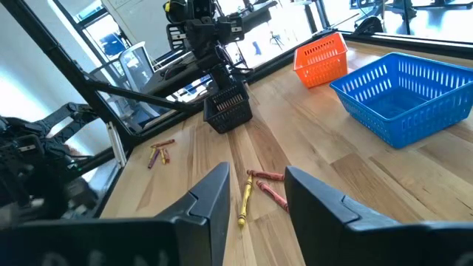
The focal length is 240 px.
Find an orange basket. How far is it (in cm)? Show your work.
Location: (329, 62)
Edge pixels: (297, 71), (346, 51)
Span in pixels = sqrt((346 - 297)^2 + (71 - 51)^2) = 53 px
Actual span: about 10.1 cm
Distance from the camera = focal length * actual span / span in pixels = 240 * 10.1 / 53 = 45.7 cm
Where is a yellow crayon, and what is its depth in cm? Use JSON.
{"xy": [242, 217], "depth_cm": 31.4}
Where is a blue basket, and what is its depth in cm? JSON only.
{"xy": [406, 93], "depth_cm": 36.1}
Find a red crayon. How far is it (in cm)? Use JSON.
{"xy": [278, 199], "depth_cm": 31.2}
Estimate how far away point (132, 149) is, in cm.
76.5
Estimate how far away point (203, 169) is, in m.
0.467
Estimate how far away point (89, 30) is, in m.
3.056
